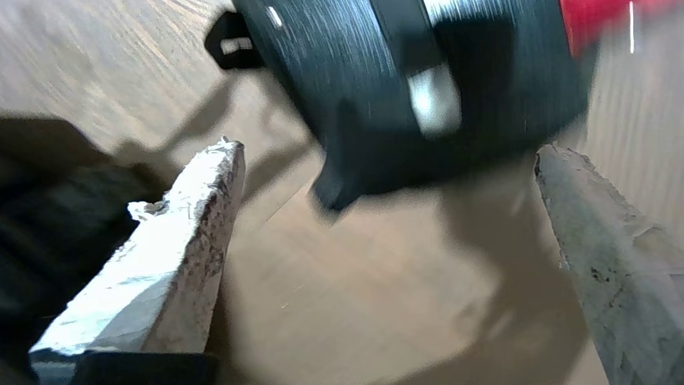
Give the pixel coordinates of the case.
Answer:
[355, 44]

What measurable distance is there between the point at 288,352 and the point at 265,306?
3.09 inches

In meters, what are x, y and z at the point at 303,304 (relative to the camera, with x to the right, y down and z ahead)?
(-0.050, 0.146, 0.549)

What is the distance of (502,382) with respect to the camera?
516 millimetres

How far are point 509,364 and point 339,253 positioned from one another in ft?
0.815

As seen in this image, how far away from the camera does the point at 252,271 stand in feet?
1.810

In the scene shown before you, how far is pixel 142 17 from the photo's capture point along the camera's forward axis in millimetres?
462

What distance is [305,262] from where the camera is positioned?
0.524 m

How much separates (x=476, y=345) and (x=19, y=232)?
1.648 ft

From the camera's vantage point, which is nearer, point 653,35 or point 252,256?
point 653,35

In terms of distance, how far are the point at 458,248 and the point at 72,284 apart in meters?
0.391

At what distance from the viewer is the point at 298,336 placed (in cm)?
57.2

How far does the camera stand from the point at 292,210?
1.644 feet

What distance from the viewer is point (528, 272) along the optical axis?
1.472 feet

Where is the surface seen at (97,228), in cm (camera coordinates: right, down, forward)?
(-25.8, 3.8, 44.5)

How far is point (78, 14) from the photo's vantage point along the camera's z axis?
1.577ft

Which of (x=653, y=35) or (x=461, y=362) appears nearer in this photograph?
(x=653, y=35)

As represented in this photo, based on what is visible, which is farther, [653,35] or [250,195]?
[250,195]
